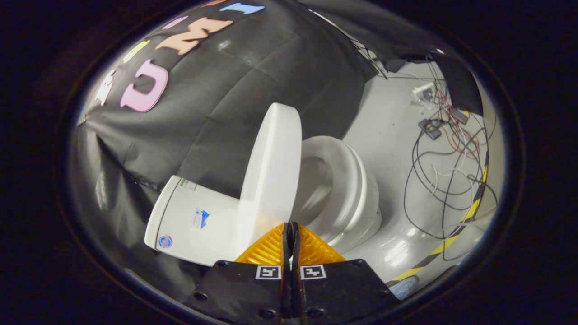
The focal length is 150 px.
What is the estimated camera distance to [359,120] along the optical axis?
735 millimetres

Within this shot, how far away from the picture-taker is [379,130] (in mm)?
604

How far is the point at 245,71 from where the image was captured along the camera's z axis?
46.3cm

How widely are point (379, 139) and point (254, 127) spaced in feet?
1.878

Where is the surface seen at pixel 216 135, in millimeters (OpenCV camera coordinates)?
(-339, -168, 576)

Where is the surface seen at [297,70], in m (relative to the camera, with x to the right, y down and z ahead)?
(0.022, -0.509, 0.527)

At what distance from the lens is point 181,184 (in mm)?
402

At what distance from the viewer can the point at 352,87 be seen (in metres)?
0.665

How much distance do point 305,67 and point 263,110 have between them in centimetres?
31.4

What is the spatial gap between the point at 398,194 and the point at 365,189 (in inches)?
14.22

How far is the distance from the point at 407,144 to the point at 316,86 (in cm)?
50.5

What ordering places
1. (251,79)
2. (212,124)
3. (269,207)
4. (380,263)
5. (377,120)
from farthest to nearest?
(377,120) > (212,124) > (251,79) > (380,263) > (269,207)

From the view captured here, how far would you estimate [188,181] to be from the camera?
1.429 feet

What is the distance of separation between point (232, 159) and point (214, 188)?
22.7 centimetres

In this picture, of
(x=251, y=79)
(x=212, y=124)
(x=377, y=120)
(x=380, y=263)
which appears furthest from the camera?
(x=377, y=120)

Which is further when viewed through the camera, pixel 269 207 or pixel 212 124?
pixel 212 124

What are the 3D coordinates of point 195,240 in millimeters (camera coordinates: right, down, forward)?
(-269, 229, 294)

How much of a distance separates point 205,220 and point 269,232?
0.372 metres

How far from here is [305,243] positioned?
0.328ft

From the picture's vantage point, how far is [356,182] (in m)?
0.195

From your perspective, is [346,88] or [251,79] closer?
[251,79]

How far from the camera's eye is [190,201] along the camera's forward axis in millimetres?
382

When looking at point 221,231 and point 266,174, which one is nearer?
point 266,174
